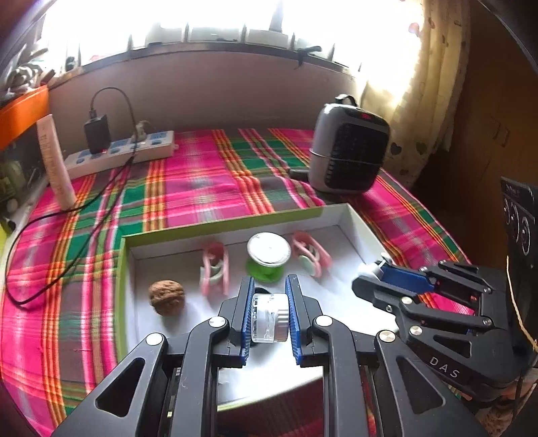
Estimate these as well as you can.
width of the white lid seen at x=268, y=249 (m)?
0.037 m
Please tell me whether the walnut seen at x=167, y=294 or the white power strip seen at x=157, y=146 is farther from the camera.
The white power strip
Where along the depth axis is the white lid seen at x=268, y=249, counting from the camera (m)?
0.172 m
